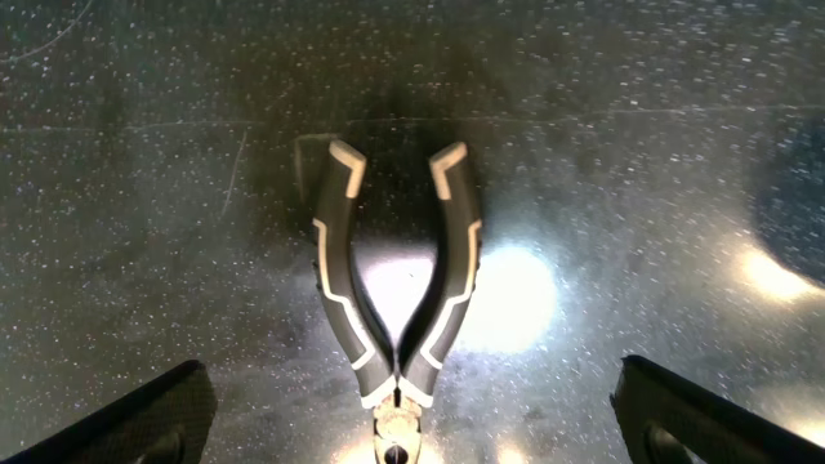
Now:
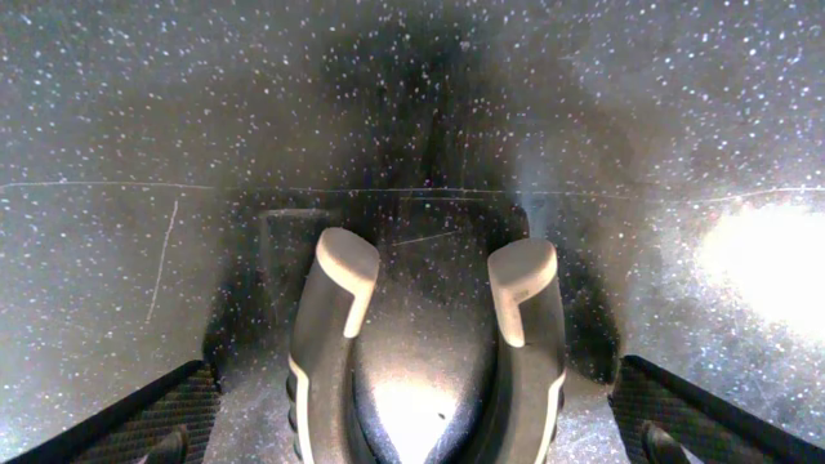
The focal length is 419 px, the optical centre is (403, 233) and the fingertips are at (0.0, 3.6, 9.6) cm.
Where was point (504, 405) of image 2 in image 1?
[445, 249]
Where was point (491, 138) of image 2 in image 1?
[427, 87]
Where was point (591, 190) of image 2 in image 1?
[487, 116]
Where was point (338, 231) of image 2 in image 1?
[341, 141]
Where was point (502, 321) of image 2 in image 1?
[436, 186]
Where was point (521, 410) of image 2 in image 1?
[454, 245]
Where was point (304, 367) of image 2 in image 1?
[323, 220]
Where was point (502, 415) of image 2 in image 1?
[444, 254]
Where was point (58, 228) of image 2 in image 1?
[174, 152]
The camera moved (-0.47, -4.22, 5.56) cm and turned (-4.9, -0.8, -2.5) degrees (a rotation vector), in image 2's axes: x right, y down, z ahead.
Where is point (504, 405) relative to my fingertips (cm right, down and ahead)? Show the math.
Match in image 1: (445, 249)
Lens distortion: small
With the camera's turn undone = (445, 249) rotated by (4.9, 0.8, 2.5) degrees = (451, 215)
Shift in y = 215 - 405 = -190 px
Pixels from centre = 215 - 233 = -18 px
Depth = (focal length · move down - pixels from centre · move ahead) / shift = (419 · (-4.22) - (-18) · 5.56) / (-190) = (-1768.18 - (-100.08)) / (-190) = -1668.1 / (-190) = 8.8 cm
Right of the camera = (x - centre x) · depth / focal length = (504 - 403) · 8.8 / 419 = 2.1 cm
Down from the camera = (y - centre y) · depth / focal length = (405 - 233) · 8.8 / 419 = 3.6 cm
From the fingertips = (right, down, depth) - fingertips = (2.1, 3.6, 8.8) - (0.0, 3.6, 9.6) = (2.1, 0.0, -0.8) cm
Between the fingers? maybe
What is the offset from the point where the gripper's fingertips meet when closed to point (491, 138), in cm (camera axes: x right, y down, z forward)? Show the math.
Match in image 1: (427, 87)
Lens distortion: small
With the camera's turn undone = (427, 87) rotated by (4.9, 0.8, 2.5) degrees = (441, 47)
Shift in y = 47 - 138 = -91 px
Pixels from centre = 47 - 233 = -186 px
Depth = (focal length · move down - pixels from centre · move ahead) / shift = (419 · (-4.22) - (-186) · 5.56) / (-91) = (-1768.18 - (-1034.16)) / (-91) = -734.02 / (-91) = 8.1 cm
Right of the camera = (x - centre x) · depth / focal length = (491 - 403) · 8.1 / 419 = 1.7 cm
Down from the camera = (y - centre y) · depth / focal length = (138 - 233) · 8.1 / 419 = -1.8 cm
From the fingertips = (right, down, depth) - fingertips = (1.7, -1.8, 8.1) - (0.0, 3.6, 9.6) = (1.7, -5.4, -1.5) cm
Between the fingers? no
